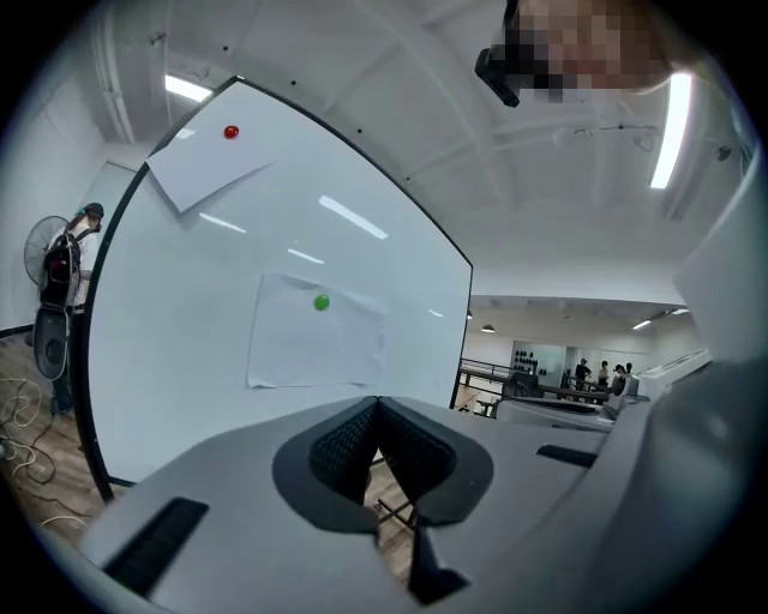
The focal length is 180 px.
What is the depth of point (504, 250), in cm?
270.4
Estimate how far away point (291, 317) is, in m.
0.31
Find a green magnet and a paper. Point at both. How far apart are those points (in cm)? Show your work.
Green magnet: pixel (321, 302), depth ≈ 35.4 cm
Paper: pixel (315, 348), depth ≈ 34.4 cm
Offset in the image plane ≈ 9.2 cm
Depth offset = 35.4 − 34.4 = 1.0 cm
Straight-line distance = √(offset in the image plane² + depth offset²) = √(9.2² + 1.0²) = 9.3 cm
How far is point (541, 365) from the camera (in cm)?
494.4
